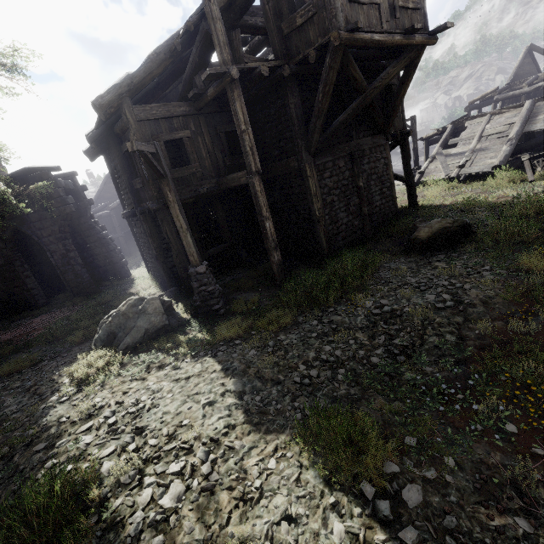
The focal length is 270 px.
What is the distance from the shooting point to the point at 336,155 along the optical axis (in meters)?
10.4

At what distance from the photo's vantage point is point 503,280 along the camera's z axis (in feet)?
21.4

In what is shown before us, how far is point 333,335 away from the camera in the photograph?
629 centimetres

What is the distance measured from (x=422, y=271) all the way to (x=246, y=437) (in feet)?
21.7

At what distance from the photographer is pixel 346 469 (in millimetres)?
3486

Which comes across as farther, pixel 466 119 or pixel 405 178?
pixel 466 119

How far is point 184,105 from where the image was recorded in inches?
374

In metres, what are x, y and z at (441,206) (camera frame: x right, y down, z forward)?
(8.41, -3.22, 13.48)

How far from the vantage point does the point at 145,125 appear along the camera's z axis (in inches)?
352

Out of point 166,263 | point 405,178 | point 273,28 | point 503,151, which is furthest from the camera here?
point 503,151

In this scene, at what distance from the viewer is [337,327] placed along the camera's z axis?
6.25m

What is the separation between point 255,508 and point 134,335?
18.4 feet

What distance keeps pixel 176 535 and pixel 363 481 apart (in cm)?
226

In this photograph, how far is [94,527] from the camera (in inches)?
129

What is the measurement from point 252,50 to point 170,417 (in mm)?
15074

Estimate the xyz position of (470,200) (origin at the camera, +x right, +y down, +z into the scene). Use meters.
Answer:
(8.92, -3.23, 12.22)

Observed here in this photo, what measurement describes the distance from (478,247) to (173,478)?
31.7ft

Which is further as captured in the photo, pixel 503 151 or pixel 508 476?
pixel 503 151

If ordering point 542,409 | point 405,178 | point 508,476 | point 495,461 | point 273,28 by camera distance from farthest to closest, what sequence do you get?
point 405,178, point 273,28, point 542,409, point 495,461, point 508,476

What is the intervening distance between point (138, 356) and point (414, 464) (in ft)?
20.4

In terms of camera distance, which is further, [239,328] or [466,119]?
[466,119]

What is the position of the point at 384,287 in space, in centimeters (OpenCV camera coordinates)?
(310, 43, 748)

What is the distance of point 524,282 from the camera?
6.20 m
